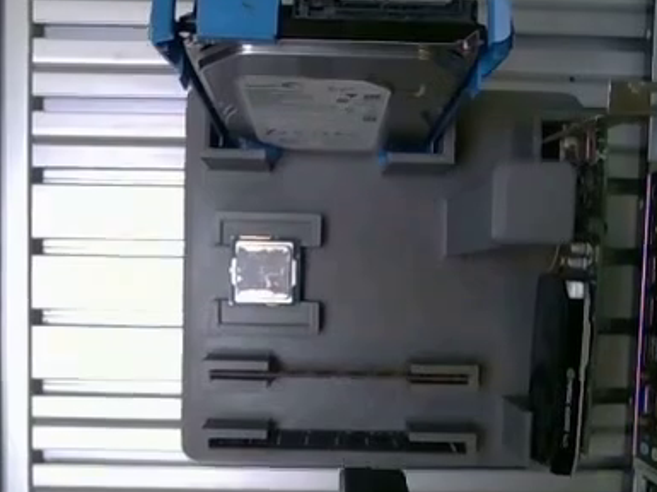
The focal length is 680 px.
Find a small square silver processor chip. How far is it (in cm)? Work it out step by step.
Position in the image: (265, 263)
Edge pixels: (231, 271), (296, 271)
Span in pixels = 296 - 231 = 65 px
True span: about 3.4 cm
Depth = focal length * true span / span in pixels = 680 * 3.4 / 65 = 35.6 cm
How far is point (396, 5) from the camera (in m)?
0.22
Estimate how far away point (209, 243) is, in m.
0.36
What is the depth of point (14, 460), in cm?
37.9
